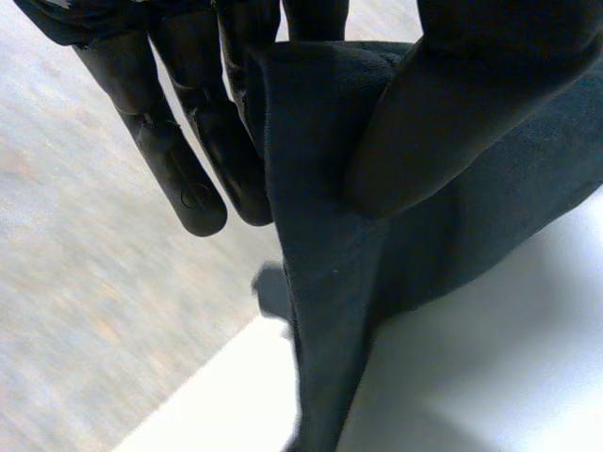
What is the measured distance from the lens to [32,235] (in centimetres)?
50.4

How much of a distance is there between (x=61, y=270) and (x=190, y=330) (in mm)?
202

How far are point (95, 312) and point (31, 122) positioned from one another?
0.276 m

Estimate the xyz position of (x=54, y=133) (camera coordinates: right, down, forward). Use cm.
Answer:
(-34.2, -13.3, 50.6)

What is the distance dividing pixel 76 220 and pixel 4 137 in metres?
0.138

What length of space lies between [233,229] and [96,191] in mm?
203

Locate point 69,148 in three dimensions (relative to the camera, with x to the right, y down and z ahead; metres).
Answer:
(-0.326, -0.113, 0.512)

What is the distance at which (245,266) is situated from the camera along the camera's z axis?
0.605 metres

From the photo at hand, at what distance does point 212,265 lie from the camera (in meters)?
0.586

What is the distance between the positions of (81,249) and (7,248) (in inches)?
3.52

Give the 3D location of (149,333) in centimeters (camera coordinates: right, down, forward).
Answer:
(-23.2, 15.9, 55.9)

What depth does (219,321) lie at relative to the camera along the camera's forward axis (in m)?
0.594

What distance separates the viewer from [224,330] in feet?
1.962

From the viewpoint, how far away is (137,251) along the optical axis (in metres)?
0.548

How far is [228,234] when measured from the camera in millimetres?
592

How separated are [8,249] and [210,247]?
0.881 ft

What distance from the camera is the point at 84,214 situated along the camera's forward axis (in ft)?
1.714

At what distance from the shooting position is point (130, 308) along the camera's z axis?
1.798 ft
